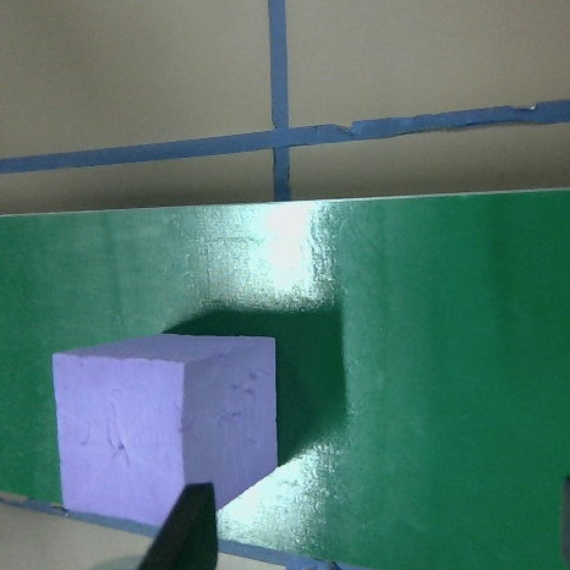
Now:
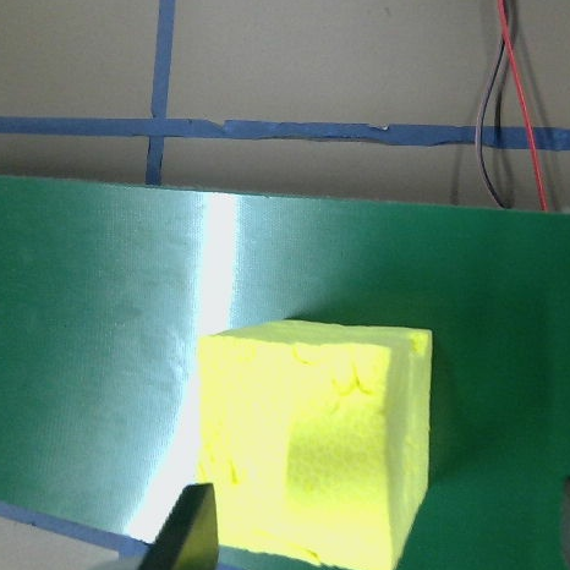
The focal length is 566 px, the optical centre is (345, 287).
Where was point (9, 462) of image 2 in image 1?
hidden
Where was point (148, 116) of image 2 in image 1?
[270, 128]
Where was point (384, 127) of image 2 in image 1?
[531, 107]
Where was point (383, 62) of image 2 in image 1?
[522, 38]
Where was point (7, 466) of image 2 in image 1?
hidden
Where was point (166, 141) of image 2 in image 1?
[292, 151]
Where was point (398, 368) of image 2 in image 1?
moved
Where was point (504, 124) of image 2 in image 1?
out of view
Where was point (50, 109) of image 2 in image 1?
[166, 133]
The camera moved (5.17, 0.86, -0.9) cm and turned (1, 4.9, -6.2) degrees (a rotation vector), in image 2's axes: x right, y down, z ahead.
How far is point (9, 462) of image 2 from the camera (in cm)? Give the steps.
Same point in image 1: hidden, so can't triangulate
Depth by eye ≈ 25.9 cm
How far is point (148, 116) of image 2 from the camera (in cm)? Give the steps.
Same point in image 1: (270, 128)
Lens distortion: small
With the camera's turn undone = (270, 128) rotated by (-1, -4.9, 6.2) degrees = (238, 127)
Disparity in x = 238 - 148 = 90 px
Pixels from centre = 238 - 345 = -107 px
Depth = (focal length * move right - pixels from centre * move ahead) / disparity = (566 * 5.17 - (-107) * (-0.9)) / 90 = (2926.22 - 96.3) / 90 = 2829.92 / 90 = 31.4 cm
